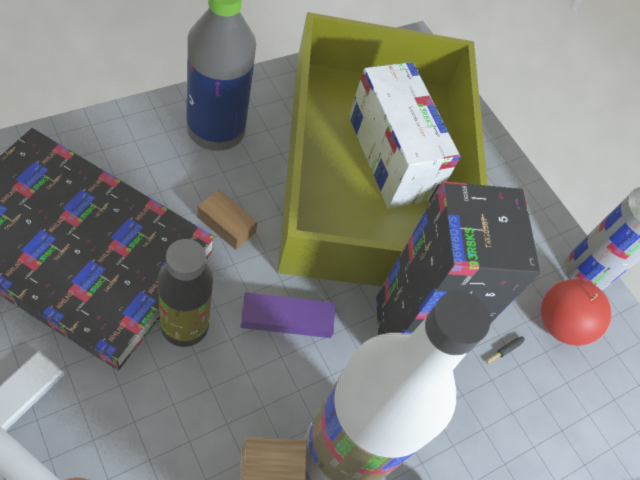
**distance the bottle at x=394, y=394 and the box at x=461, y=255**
approx. 4.9 in

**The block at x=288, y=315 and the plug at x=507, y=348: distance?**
approx. 8.8 in

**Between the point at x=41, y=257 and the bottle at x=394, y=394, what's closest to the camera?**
the bottle at x=394, y=394

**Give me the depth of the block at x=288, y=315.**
approx. 25.5 in

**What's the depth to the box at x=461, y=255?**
approx. 19.1 in

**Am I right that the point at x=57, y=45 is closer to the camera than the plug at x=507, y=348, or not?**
no

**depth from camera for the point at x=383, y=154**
approx. 28.7 in

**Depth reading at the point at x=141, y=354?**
approx. 24.4 in

